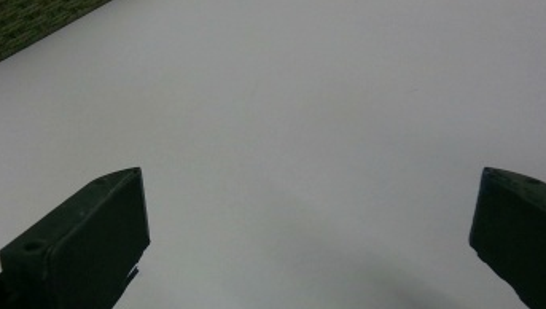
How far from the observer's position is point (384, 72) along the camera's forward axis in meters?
0.221

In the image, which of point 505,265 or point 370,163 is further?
point 370,163

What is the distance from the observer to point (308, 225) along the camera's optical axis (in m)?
0.160

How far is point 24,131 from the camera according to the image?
268 millimetres

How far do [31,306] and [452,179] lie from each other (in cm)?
16.1

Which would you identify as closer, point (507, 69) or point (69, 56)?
point (507, 69)

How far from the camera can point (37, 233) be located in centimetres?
6.1

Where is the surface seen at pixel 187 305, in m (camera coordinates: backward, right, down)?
(-0.147, -0.037, 0.064)

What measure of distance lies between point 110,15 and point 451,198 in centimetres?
40.1

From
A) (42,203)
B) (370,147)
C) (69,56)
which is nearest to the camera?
(370,147)

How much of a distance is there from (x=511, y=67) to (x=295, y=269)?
0.172 metres

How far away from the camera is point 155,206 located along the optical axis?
0.189 meters

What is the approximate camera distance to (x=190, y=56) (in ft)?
0.949

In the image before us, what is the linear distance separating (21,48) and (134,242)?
16.05 inches

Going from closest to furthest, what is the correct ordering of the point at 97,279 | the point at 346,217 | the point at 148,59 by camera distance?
the point at 97,279
the point at 346,217
the point at 148,59

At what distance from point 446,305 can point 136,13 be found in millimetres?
395

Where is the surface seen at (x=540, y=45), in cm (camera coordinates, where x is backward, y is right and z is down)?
(-20.6, 16.2, -6.6)

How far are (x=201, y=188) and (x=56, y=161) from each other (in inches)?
4.62

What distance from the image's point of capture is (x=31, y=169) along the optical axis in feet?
0.767

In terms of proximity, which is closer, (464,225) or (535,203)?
(535,203)

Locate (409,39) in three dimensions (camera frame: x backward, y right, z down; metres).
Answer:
(-0.239, 0.095, -0.080)

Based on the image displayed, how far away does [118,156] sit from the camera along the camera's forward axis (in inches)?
8.78

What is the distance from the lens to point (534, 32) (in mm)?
216
